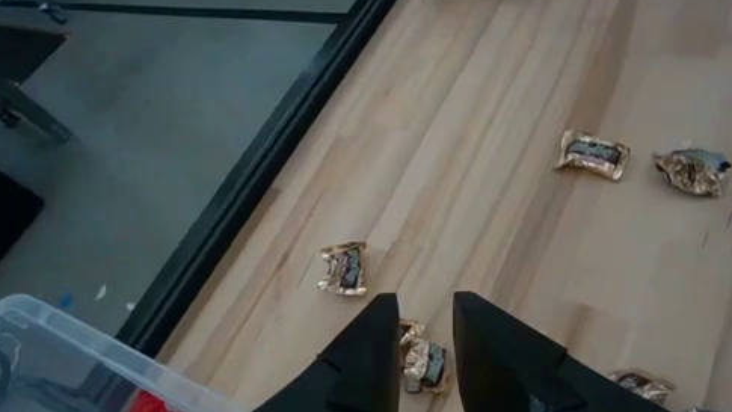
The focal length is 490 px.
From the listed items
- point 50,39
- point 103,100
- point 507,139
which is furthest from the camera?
point 50,39

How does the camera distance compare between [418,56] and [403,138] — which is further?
[418,56]

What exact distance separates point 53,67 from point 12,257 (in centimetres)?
147.4

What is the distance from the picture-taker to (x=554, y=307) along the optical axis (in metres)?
0.328

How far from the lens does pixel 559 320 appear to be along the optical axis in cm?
32.1

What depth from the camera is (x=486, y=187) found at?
1.321ft

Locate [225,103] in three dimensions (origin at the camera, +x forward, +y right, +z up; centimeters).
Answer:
(220.0, -62.1, 45.3)

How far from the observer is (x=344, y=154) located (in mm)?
483

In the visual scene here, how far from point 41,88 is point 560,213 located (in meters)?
3.377

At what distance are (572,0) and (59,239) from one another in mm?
2213

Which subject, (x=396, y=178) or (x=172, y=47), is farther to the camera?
(x=172, y=47)

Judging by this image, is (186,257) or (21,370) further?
(186,257)

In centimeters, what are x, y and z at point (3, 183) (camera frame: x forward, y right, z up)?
(213.5, -157.2, 9.7)

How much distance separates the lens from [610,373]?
0.291 m

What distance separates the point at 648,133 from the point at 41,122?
2868 mm

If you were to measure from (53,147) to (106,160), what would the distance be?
47.0 centimetres

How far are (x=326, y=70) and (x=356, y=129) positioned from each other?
91mm

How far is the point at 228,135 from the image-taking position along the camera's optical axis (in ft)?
6.772

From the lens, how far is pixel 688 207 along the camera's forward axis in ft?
1.094

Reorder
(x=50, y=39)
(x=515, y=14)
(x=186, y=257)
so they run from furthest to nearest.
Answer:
(x=50, y=39) → (x=515, y=14) → (x=186, y=257)

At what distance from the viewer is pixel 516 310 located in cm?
33.6

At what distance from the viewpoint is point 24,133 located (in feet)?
8.849

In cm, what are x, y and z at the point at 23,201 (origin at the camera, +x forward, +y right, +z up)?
(220.2, -153.6, 1.9)
